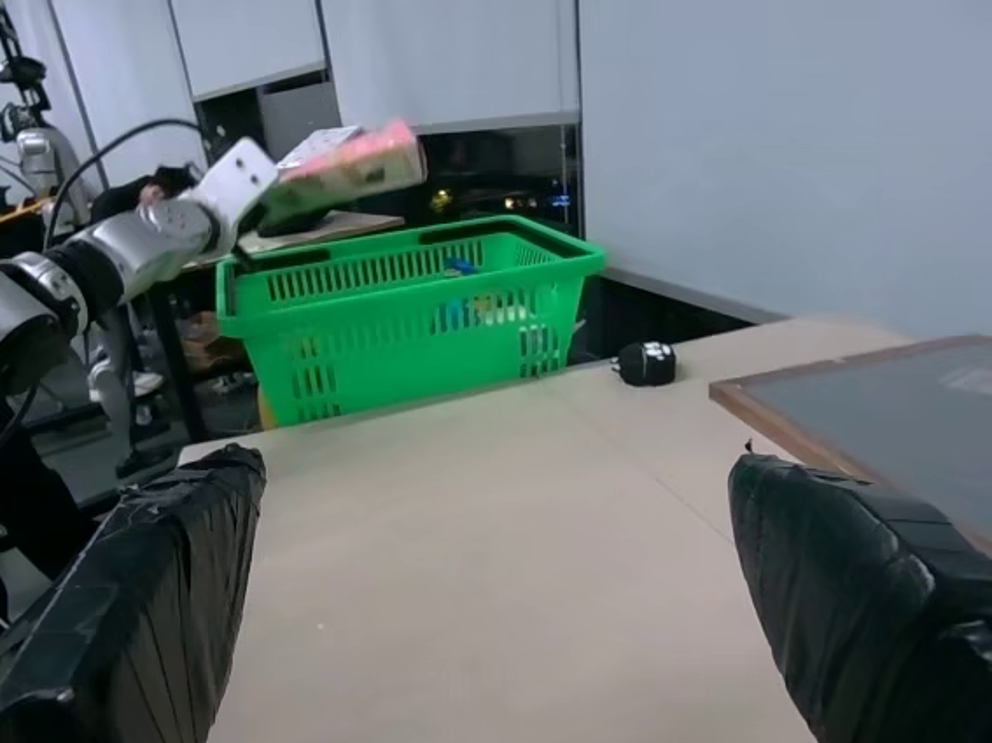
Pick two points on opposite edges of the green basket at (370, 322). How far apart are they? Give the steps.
True size: about 35.3 cm
Endpoints: (245, 344), (581, 286)
Size in pixels = sqrt((581 - 245)^2 + (344 - 286)^2) = 341 px
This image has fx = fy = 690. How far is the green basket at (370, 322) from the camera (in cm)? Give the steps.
Distance = focal length * true size / size in pixels = 690 * 35.3 / 341 = 71.4 cm
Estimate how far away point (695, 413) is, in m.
0.609
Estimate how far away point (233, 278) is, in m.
0.835
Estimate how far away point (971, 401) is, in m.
0.528
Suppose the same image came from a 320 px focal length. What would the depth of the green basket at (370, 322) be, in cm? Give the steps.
Distance = focal length * true size / size in pixels = 320 * 35.3 / 341 = 33.1 cm
